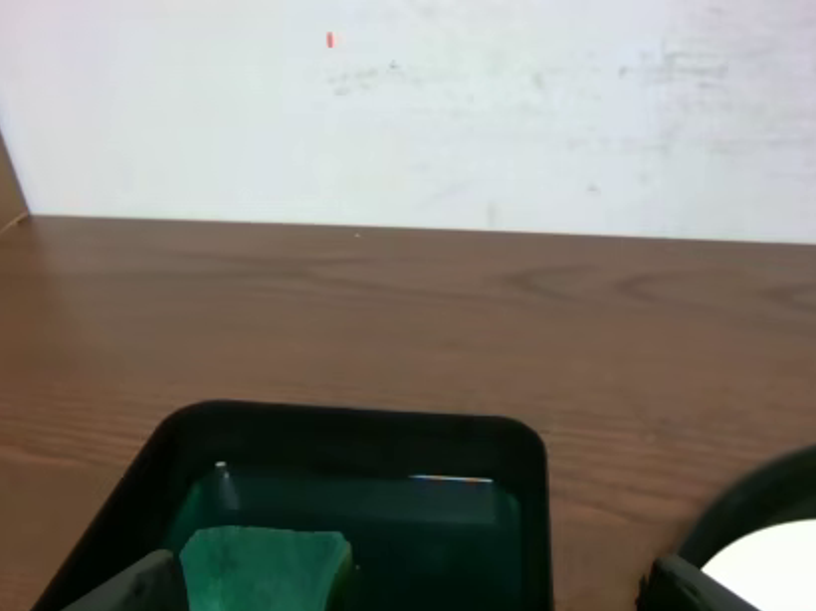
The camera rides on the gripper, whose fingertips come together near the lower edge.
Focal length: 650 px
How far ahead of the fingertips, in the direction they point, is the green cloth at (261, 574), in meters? 0.122
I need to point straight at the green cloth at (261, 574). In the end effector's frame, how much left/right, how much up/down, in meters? left 0.060 / down 0.117
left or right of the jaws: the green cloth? left
